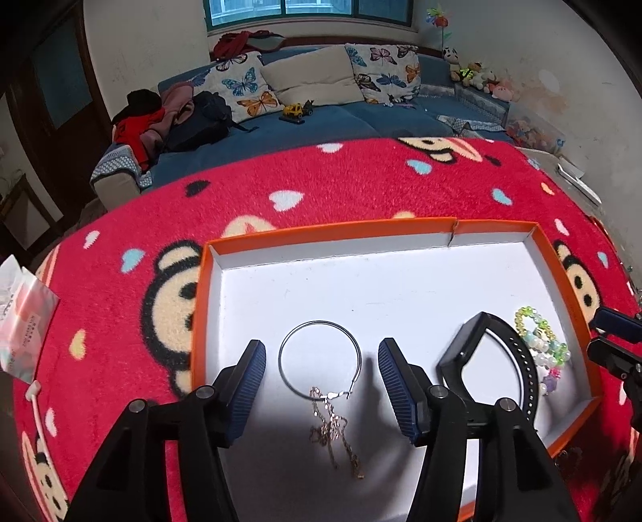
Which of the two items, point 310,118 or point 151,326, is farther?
point 310,118

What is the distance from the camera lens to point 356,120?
1.08m

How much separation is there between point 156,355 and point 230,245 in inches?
3.86

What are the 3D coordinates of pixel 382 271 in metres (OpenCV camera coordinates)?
(0.044, -0.006, 0.175)

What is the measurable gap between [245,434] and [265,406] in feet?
0.07

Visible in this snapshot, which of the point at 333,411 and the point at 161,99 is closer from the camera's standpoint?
the point at 333,411

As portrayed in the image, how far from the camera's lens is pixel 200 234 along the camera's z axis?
0.20 m

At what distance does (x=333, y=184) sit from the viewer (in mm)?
234

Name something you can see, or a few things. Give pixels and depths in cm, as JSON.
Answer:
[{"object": "tray", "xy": [401, 281], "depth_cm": 17.1}]

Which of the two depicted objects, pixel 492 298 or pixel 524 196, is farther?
pixel 524 196

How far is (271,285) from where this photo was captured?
0.17 m

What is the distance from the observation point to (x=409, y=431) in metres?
0.07

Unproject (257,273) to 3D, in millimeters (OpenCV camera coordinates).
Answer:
(-46, -4, 172)

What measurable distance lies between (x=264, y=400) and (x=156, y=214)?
8.94 inches

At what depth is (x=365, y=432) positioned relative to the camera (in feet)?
0.39

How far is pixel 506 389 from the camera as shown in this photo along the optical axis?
0.13 m

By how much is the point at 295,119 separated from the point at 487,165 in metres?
1.08

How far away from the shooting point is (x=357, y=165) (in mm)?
252
